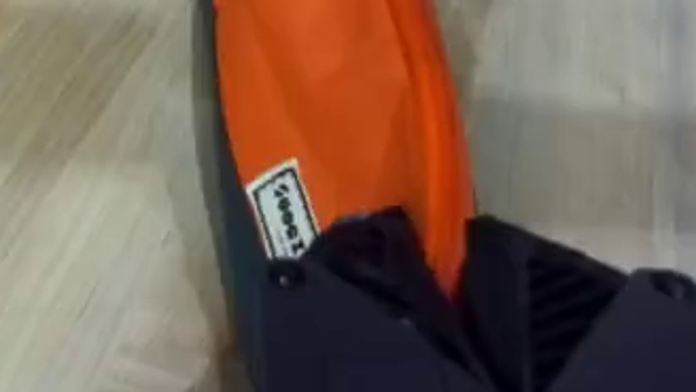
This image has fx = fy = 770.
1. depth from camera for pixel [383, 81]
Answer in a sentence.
Relative to the camera, pixel [383, 81] sits at a depth of 224mm.
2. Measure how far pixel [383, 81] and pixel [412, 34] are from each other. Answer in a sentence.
A straight line from pixel [383, 81] to pixel [412, 34] would be 16mm long.
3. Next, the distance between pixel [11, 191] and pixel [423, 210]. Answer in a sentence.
The real-world distance between pixel [11, 191] and pixel [423, 210] is approximately 140mm.
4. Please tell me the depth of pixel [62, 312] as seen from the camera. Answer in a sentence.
The image puts pixel [62, 312] at a depth of 233mm.
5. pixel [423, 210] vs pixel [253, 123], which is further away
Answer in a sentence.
Of the two, pixel [423, 210] and pixel [253, 123], the farther is pixel [253, 123].
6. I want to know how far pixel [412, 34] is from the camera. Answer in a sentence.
The camera is separated from pixel [412, 34] by 224mm.
